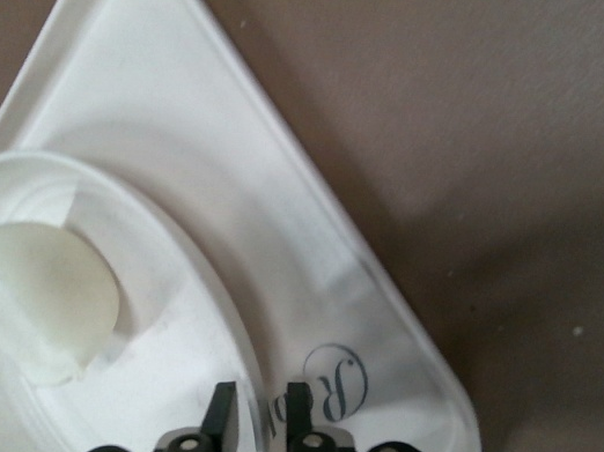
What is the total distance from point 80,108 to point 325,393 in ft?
0.484

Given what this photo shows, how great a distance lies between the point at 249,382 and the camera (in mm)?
154

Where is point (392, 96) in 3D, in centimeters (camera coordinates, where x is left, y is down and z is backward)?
(-2.5, -3.6, -12.8)

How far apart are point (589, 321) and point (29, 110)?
8.69 inches

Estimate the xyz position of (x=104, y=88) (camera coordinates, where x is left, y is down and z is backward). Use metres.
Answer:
(0.076, -0.053, -0.172)

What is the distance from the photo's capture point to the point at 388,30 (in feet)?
0.408

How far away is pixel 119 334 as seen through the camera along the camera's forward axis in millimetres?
189

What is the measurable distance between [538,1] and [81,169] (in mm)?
156

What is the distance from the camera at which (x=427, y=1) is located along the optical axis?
0.119 metres

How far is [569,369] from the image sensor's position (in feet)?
0.404

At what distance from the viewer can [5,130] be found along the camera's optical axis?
198 millimetres

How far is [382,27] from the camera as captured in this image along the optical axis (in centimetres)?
12.5

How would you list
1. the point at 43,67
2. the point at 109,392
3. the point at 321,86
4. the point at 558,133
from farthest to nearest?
the point at 109,392, the point at 43,67, the point at 321,86, the point at 558,133

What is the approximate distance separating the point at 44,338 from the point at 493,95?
6.28 inches

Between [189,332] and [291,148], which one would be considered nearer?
[291,148]

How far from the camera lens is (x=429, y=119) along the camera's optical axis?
125mm

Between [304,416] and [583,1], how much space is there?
0.419 ft

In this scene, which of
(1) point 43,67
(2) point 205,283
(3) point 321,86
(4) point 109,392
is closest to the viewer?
(3) point 321,86

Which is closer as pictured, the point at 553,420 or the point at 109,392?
the point at 553,420

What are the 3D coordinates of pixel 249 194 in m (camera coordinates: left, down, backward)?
(0.018, -0.011, -0.153)

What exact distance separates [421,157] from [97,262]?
128 mm

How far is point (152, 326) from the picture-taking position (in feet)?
0.583

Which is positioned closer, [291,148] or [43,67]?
[291,148]
